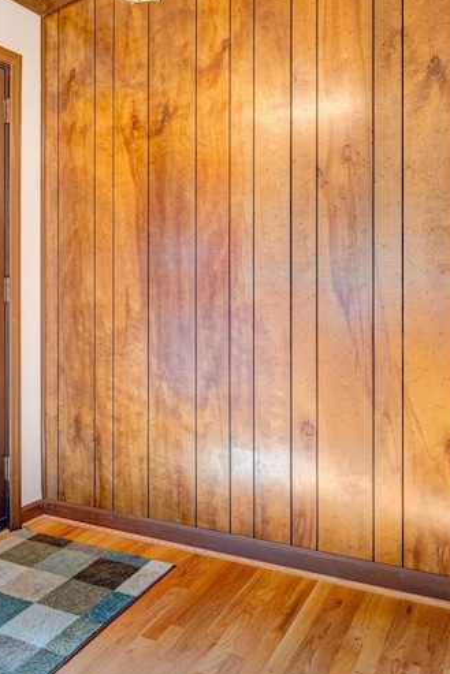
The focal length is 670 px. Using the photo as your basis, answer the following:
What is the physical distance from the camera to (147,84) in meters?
2.91

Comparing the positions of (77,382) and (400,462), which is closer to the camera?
(400,462)

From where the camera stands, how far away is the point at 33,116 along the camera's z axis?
3.10m

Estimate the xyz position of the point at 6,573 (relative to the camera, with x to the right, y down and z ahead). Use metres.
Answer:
(-0.88, 0.93, 2.68)

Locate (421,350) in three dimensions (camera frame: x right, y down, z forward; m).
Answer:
(0.72, 0.04, 2.58)

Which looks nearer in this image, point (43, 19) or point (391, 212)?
point (391, 212)

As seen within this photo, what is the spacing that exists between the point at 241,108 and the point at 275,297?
0.80 metres

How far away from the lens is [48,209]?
10.5 feet

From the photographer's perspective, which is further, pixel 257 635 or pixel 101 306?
pixel 101 306

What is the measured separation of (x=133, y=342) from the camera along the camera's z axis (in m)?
3.05

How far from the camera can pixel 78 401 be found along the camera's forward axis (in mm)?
3227

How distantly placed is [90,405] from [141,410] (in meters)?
0.29

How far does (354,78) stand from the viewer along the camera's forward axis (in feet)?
8.43

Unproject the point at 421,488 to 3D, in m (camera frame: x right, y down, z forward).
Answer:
(0.72, 0.55, 2.64)

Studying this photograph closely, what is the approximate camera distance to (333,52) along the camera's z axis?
2588 mm

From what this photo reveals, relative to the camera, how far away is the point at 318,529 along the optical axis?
2804 millimetres

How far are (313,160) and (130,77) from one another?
956 mm

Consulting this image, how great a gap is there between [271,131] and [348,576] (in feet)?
5.84

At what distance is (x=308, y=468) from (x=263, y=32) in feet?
5.86

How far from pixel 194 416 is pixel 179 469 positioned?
26 centimetres

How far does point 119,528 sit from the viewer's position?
10.4 feet
